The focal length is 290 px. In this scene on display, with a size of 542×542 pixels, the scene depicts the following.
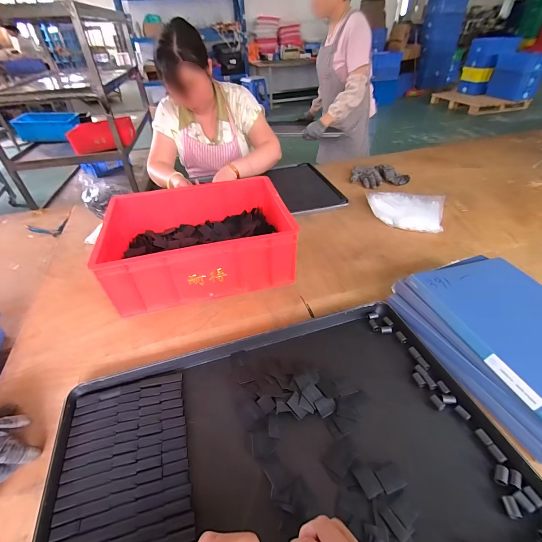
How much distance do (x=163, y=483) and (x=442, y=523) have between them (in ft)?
1.130

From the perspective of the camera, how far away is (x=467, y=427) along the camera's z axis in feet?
1.393

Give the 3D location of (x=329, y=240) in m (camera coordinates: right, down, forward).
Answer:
(0.159, -0.083, 0.792)

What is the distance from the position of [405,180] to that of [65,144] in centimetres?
252.1

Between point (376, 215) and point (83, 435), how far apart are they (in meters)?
0.821

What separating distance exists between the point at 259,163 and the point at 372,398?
0.859 meters

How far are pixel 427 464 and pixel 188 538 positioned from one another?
1.038ft

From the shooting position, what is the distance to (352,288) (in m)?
0.657

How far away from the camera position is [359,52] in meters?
1.299

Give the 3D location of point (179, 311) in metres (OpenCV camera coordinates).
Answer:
(-0.195, 0.086, 0.621)

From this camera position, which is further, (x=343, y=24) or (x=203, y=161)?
(x=343, y=24)

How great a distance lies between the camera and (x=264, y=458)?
401 millimetres

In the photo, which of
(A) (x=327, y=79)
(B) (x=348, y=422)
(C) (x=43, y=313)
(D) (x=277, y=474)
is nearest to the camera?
(D) (x=277, y=474)

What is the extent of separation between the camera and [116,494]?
1.200 feet

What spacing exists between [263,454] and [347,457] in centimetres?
11.5

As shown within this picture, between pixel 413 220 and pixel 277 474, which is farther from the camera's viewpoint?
pixel 413 220

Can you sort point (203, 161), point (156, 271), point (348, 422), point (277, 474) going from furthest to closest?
point (203, 161), point (156, 271), point (348, 422), point (277, 474)

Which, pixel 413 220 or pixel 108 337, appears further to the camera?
pixel 413 220

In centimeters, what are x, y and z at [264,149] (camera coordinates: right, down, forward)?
(-2.3, -44.8, 106.8)

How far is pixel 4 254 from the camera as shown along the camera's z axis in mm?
846

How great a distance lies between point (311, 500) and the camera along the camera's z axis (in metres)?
0.362

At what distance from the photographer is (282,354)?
52.4 cm

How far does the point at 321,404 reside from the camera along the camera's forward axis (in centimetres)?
45.1
